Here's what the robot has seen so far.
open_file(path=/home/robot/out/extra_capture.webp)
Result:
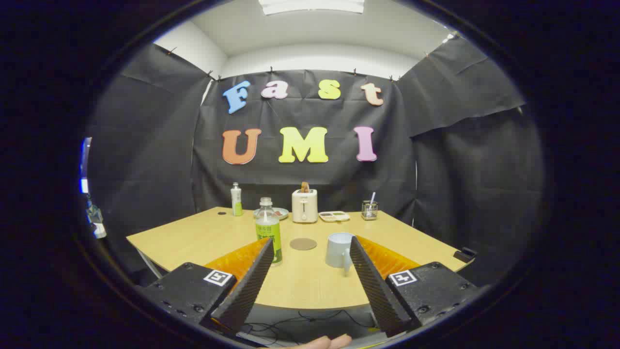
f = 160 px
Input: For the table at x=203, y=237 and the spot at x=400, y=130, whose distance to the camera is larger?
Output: spot at x=400, y=130
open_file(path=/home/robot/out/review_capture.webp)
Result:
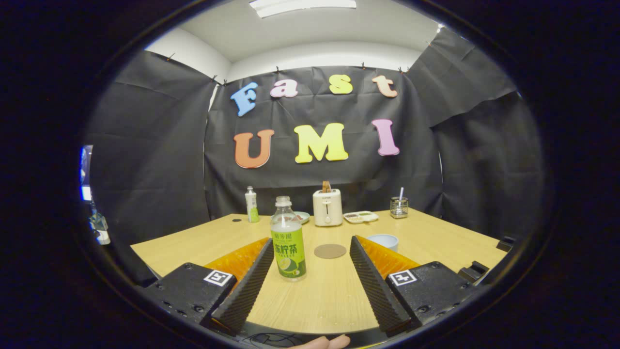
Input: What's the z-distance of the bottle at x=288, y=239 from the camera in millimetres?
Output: 261
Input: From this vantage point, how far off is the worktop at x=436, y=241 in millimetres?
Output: 317
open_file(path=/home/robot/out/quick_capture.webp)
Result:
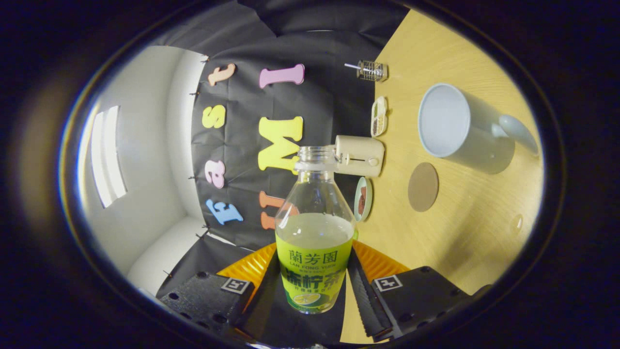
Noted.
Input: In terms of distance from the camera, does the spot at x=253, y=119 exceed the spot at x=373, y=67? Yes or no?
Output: Yes.
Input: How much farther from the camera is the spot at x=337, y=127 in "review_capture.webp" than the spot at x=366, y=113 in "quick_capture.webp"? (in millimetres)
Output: 319
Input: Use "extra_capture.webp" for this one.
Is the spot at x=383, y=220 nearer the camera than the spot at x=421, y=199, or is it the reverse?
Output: spot at x=383, y=220
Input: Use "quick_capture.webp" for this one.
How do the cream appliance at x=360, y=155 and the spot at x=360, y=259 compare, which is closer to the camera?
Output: spot at x=360, y=259
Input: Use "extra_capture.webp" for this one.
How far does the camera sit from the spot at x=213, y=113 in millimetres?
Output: 1036
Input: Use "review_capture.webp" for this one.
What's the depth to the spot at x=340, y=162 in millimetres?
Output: 983
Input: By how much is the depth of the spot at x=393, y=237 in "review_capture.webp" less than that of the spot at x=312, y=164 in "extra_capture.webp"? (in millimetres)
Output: 806
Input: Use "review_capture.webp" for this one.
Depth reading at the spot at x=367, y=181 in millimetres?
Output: 954
